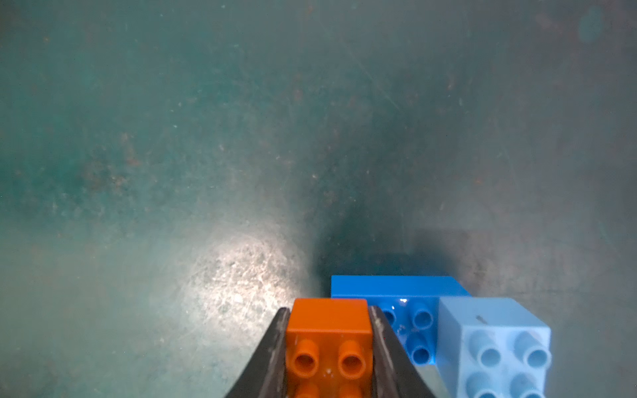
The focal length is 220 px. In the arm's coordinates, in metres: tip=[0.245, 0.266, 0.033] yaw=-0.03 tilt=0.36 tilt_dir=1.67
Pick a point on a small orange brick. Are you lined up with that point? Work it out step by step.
Small orange brick: at (329, 330)
Going straight down, the gripper lands at: (321, 323)
Gap right in the picture ≈ 0.004 m
Gap up in the picture ≈ 0.012 m (as if seen from straight overhead; perspective puts the point's pixel below the landing spot)
Picture right, in the arm's axes = (cos(yaw), sin(yaw)) = (cos(-0.03), sin(-0.03)) = (1.000, -0.030)
Picture up, in the arm's axes = (-sin(yaw), cos(yaw)) = (0.030, 1.000)
Move = gap right × picture right + gap up × picture up = 0.004 × (1.000, -0.030) + 0.012 × (0.030, 1.000) = (0.004, 0.012) m
New position = tip + move = (0.245, 0.266) + (0.004, 0.012) = (0.249, 0.278) m
Length of the move = √(0.004² + 0.012²) = 0.013 m
Lined up (within 0.02 m)? 0.013 < 0.02, so yes
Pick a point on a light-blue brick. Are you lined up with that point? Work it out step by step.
Light-blue brick: at (492, 330)
Going straight down, the gripper lands at: (321, 323)
Gap right in the picture ≈ 0.062 m
Gap up in the picture ≈ 0.008 m (as if seen from straight overhead; perspective puts the point's pixel below the landing spot)
Picture right, in the arm's axes = (cos(yaw), sin(yaw)) = (cos(-0.03), sin(-0.03)) = (1.000, -0.030)
Picture up, in the arm's axes = (-sin(yaw), cos(yaw)) = (0.030, 1.000)
Move = gap right × picture right + gap up × picture up = 0.062 × (1.000, -0.030) + 0.008 × (0.030, 1.000) = (0.062, 0.006) m
New position = tip + move = (0.245, 0.266) + (0.062, 0.006) = (0.307, 0.272) m
Length of the move = √(0.062² + 0.006²) = 0.062 m
Lined up (within 0.02 m)? 0.062 ≥ 0.02, so no
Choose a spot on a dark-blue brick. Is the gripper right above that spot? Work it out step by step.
Dark-blue brick: at (396, 288)
Going straight down, the gripper lands at: (321, 323)
Gap right in the picture ≈ 0.035 m
Gap up in the picture ≈ 0.010 m
Picture right, in the arm's axes = (cos(yaw), sin(yaw)) = (cos(-0.03), sin(-0.03)) = (1.000, -0.030)
Picture up, in the arm's axes = (-sin(yaw), cos(yaw)) = (0.030, 1.000)
Move = gap right × picture right + gap up × picture up = 0.035 × (1.000, -0.030) + 0.010 × (0.030, 1.000) = (0.035, 0.009) m
New position = tip + move = (0.245, 0.266) + (0.035, 0.009) = (0.280, 0.275) m
Length of the move = √(0.035² + 0.009²) = 0.036 m
Lined up (within 0.02 m)? 0.036 ≥ 0.02, so no
